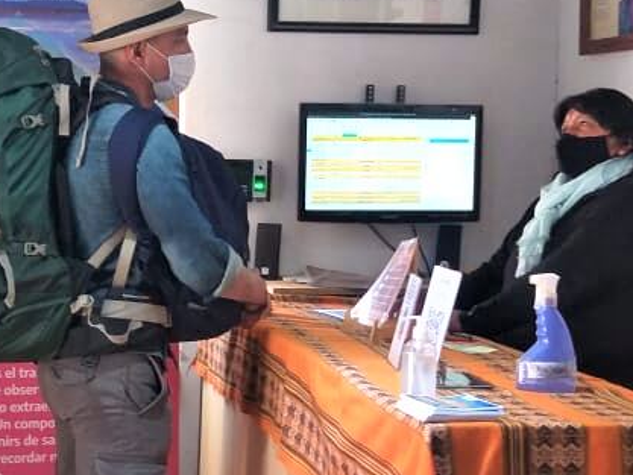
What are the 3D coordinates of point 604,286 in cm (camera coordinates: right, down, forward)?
(59, 10, 273)

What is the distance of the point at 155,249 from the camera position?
2439 millimetres

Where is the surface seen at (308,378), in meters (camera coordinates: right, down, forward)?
(-0.01, 0.25, 2.37)

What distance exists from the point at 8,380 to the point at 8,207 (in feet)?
3.02

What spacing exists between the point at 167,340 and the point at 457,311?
2.63ft

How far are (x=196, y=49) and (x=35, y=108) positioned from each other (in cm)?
127

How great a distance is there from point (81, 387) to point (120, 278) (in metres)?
0.24

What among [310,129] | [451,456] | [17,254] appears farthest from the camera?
[310,129]

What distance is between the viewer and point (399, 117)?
12.0 ft

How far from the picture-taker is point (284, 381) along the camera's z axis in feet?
8.32

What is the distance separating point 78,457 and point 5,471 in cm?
69

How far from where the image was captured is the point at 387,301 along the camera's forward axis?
8.08 ft

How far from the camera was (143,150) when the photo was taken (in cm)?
236

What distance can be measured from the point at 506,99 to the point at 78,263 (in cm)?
182

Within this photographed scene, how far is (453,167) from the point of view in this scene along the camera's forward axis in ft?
12.1

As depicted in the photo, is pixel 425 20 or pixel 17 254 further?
pixel 425 20

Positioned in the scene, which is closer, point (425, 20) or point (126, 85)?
point (126, 85)

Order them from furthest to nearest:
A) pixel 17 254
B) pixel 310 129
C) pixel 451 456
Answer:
pixel 310 129, pixel 17 254, pixel 451 456

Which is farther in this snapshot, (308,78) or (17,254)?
(308,78)

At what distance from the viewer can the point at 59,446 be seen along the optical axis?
273 cm

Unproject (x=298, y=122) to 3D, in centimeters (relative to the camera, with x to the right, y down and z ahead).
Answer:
(-5, -32, 367)

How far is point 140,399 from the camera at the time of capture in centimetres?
250

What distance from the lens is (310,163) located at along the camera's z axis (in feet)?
11.8
